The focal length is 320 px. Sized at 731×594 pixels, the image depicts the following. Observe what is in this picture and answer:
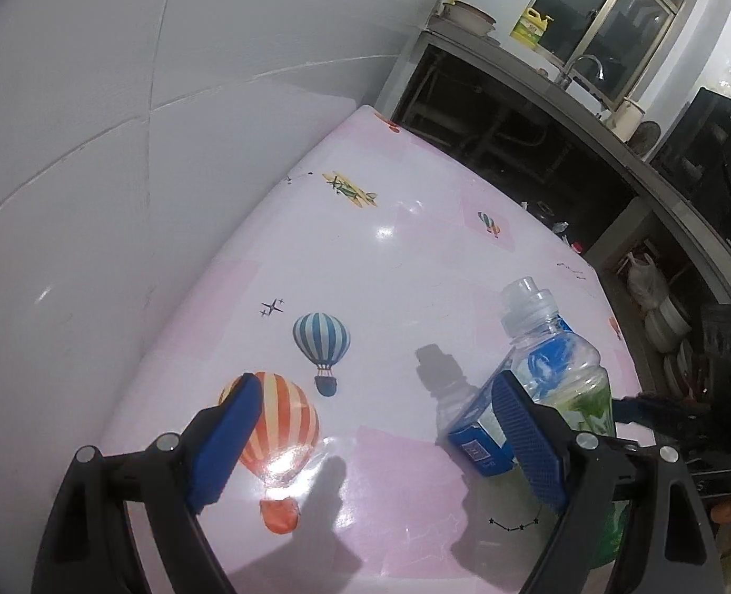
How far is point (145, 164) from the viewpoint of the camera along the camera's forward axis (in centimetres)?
12.9

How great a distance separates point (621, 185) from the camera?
112.1cm

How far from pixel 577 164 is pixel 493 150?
0.443 meters

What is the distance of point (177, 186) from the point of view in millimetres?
167

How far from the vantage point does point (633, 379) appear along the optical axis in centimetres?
36.3

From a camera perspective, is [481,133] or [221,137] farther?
[481,133]

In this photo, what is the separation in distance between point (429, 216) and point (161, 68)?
13.37 inches

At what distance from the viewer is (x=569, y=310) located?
397 millimetres

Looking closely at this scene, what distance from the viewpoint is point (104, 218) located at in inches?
4.52

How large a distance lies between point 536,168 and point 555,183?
13.1 centimetres

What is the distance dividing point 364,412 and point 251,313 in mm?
101

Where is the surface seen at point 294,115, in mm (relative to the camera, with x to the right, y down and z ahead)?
(-76, -190, 297)

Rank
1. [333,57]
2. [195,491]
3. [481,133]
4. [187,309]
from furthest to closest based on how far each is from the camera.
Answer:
[481,133]
[333,57]
[187,309]
[195,491]

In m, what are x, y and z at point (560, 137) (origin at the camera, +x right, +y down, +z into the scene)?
(0.890, -0.735, 1.157)

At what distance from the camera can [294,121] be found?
0.996 ft

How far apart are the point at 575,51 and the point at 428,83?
0.925m

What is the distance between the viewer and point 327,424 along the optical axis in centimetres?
18.5

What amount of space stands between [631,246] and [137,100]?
4.527ft

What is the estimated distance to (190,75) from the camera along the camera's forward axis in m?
0.123

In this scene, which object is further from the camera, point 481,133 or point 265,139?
point 481,133

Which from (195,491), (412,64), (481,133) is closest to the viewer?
(195,491)

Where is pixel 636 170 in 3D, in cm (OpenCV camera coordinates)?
(105.2, -49.4, 85.6)
